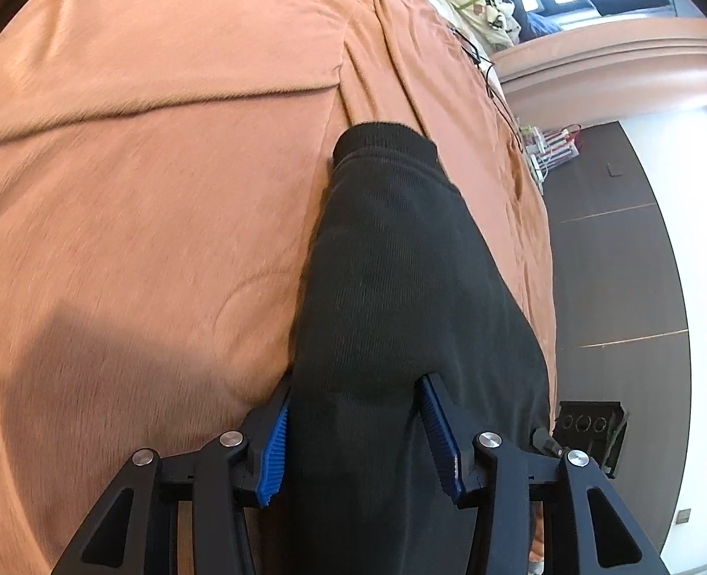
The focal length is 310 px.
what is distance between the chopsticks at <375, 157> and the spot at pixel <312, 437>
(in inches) I can't see the chopsticks here.
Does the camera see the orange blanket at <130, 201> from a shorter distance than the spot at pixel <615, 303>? Yes.
